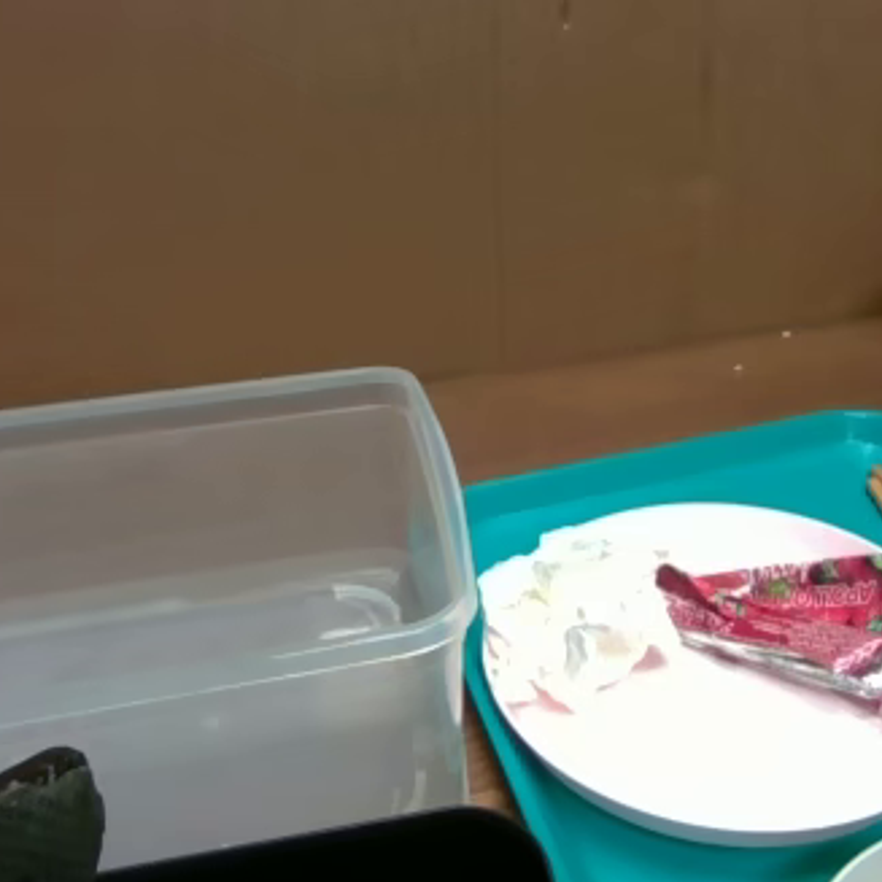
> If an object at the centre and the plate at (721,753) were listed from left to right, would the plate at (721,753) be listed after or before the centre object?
After
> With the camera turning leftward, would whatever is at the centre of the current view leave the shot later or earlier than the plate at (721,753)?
Later
